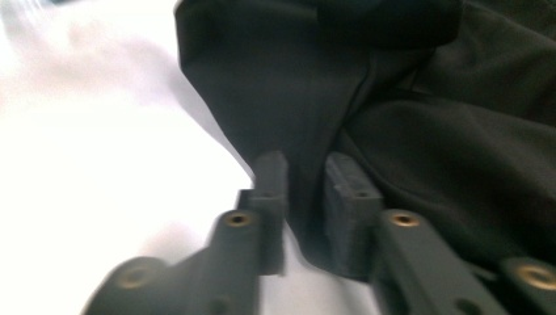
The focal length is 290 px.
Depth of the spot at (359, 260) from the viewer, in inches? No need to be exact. Around 3in.
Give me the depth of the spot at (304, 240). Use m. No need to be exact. Around 0.10m.
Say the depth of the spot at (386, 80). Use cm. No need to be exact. Around 15cm.
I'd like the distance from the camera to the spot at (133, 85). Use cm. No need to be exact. Around 18cm.
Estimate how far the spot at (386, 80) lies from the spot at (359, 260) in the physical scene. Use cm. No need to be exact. Around 10cm.
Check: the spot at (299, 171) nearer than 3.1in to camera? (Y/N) N.
